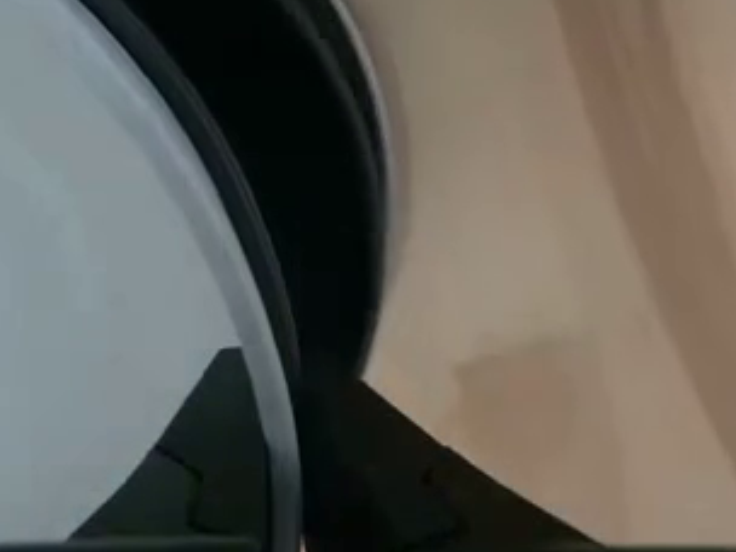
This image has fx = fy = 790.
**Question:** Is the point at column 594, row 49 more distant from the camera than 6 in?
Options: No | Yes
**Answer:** Yes

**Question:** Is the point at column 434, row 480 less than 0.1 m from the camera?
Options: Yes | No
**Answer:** Yes

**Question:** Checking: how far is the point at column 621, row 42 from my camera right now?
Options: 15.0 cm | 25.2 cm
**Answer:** 25.2 cm

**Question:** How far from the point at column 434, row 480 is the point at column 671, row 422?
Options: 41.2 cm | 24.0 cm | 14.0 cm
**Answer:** 24.0 cm

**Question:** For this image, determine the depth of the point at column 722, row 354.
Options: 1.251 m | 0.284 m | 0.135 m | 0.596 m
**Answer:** 0.284 m

